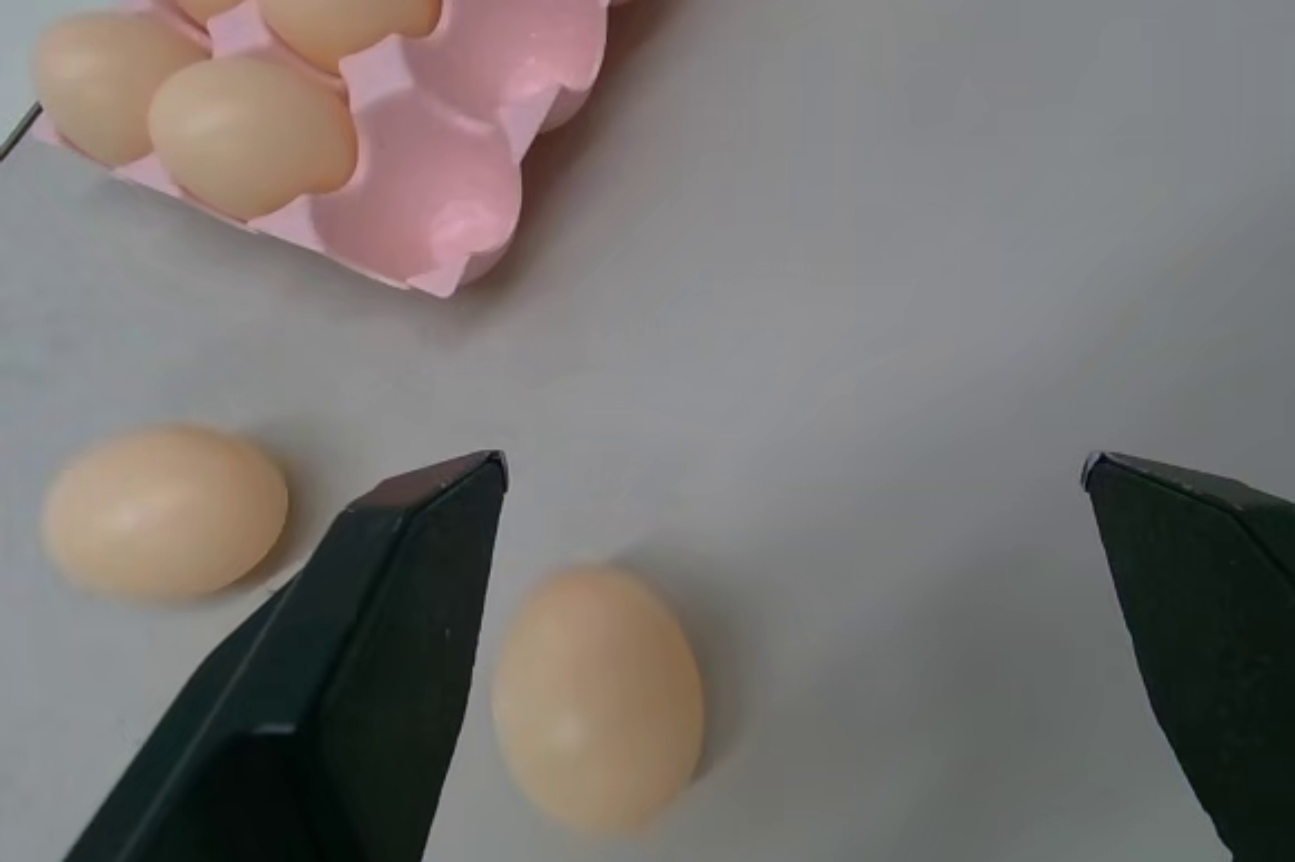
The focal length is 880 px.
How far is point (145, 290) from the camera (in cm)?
23.5
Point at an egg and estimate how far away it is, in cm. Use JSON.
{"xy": [166, 513], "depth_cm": 17.7}
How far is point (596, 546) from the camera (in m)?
0.189
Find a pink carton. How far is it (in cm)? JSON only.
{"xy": [453, 105], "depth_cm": 21.5}
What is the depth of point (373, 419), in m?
0.210
